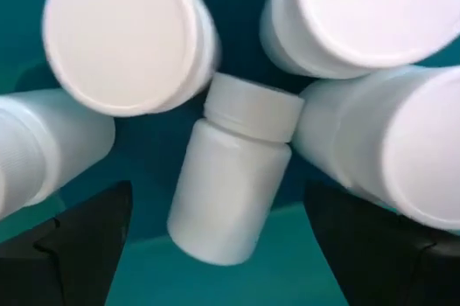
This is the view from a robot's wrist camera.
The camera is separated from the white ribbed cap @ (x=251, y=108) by 8.7 cm.
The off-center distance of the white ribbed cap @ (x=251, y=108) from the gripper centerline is 0.6 cm right.
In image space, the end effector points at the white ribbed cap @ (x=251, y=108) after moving up.
